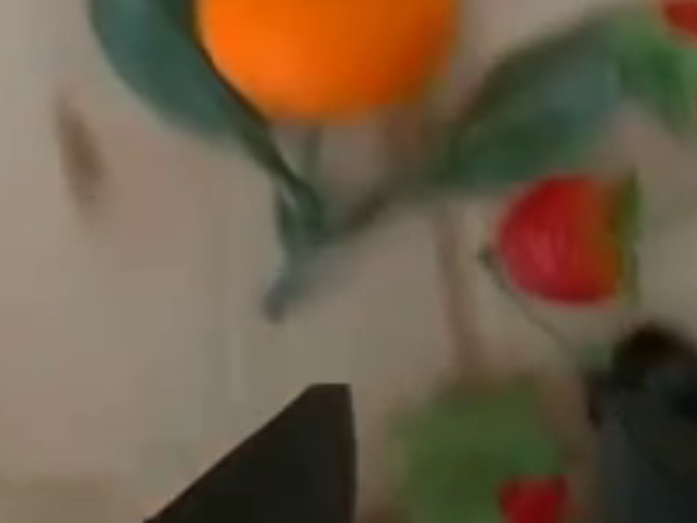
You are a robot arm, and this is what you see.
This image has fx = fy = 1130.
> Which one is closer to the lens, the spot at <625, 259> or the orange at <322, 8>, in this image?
orange at <322, 8>
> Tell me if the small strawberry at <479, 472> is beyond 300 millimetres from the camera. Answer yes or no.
No.
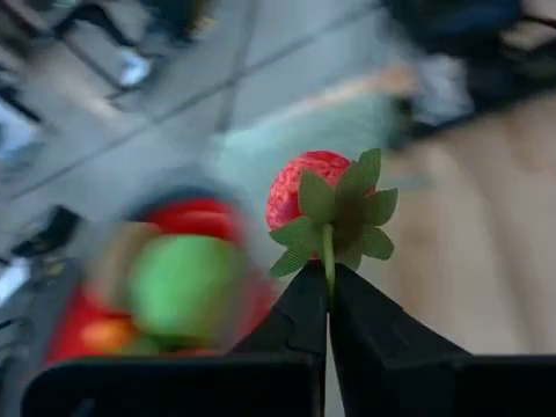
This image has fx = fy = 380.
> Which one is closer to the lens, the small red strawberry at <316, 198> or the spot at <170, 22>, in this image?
small red strawberry at <316, 198>
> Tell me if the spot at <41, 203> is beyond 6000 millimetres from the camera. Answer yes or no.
No.
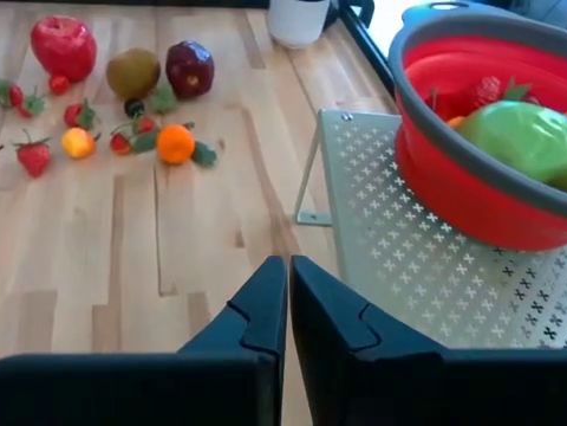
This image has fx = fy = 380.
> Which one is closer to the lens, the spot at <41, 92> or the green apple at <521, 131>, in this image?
green apple at <521, 131>
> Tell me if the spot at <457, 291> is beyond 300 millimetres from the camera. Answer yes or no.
No.
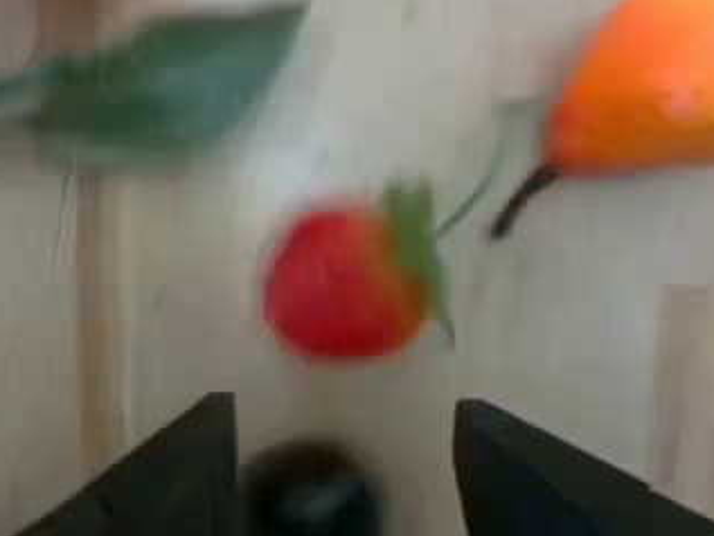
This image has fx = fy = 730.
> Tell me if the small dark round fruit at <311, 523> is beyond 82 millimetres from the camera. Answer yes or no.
Yes.
